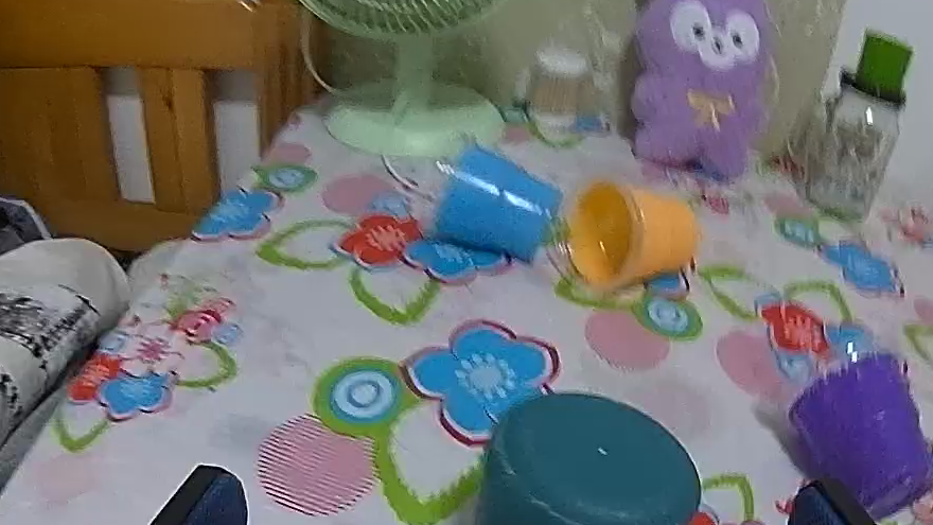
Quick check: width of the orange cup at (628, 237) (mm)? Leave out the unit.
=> 90
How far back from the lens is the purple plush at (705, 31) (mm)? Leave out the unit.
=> 574
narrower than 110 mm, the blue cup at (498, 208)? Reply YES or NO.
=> YES
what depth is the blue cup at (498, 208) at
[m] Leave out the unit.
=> 0.421
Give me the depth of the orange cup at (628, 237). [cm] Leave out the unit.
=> 42.1
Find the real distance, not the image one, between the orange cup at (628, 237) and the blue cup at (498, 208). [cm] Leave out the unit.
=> 8.6
